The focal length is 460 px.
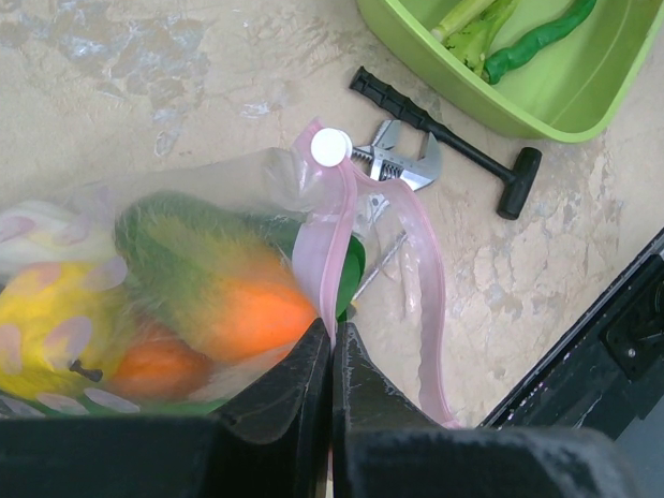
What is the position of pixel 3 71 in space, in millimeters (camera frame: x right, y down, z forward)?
(-232, -126, 340)

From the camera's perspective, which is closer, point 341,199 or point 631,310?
point 341,199

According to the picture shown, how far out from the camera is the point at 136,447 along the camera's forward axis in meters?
0.032

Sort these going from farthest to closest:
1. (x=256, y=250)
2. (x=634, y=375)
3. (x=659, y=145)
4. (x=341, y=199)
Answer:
(x=659, y=145) → (x=634, y=375) → (x=256, y=250) → (x=341, y=199)

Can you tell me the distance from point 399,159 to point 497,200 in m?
0.117

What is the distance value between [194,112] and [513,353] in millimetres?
370

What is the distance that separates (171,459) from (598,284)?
1.796 feet

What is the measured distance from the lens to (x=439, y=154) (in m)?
0.424

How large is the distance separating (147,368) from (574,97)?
1.448ft

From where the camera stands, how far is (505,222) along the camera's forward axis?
455 millimetres

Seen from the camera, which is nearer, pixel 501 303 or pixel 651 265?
pixel 501 303

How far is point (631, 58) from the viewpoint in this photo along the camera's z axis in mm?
413

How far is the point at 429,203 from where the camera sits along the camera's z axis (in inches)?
17.01

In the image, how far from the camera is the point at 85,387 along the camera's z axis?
0.754 feet

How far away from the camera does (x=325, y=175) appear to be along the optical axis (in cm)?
19.3

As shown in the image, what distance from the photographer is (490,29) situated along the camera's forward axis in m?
0.426

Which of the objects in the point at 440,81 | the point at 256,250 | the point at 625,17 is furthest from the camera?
the point at 625,17

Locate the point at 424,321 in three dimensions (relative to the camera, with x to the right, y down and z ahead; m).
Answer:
(0.086, 0.067, 0.424)

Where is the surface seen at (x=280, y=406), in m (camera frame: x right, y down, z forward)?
(-0.009, 0.027, 0.080)

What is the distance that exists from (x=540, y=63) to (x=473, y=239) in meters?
0.201

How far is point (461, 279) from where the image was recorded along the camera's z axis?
438 millimetres

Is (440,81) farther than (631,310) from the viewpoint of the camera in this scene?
No

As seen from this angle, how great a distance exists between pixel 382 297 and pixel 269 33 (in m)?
0.247
